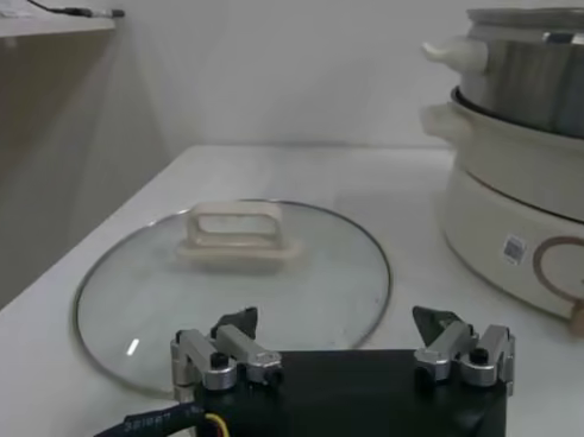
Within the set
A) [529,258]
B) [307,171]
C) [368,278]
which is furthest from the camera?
[307,171]

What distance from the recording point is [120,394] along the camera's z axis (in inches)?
10.51

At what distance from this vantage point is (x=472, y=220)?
338 millimetres

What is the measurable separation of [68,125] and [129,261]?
474mm

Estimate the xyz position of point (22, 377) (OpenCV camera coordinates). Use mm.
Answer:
(-189, 112, 283)

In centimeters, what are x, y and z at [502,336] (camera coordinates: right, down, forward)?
(9.3, 5.2, 16.6)

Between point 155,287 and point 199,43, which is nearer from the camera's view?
point 155,287

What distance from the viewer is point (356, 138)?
2.267 ft

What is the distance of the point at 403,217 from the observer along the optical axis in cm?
46.5

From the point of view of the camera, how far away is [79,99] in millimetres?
717

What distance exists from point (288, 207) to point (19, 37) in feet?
1.24

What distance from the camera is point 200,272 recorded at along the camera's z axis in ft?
1.25

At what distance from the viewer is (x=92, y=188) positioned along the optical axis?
2.628ft

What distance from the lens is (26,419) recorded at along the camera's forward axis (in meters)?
0.25

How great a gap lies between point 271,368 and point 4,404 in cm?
22.0

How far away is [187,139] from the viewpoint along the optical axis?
0.73 metres

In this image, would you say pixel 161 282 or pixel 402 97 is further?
pixel 402 97

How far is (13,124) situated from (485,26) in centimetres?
81.0

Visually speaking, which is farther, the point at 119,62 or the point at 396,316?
the point at 119,62

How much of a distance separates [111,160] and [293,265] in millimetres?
540

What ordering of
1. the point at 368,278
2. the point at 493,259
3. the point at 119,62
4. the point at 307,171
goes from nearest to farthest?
the point at 493,259, the point at 368,278, the point at 307,171, the point at 119,62

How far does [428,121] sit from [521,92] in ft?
0.32

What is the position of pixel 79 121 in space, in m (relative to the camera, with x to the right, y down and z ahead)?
(-0.388, -0.177, 0.737)
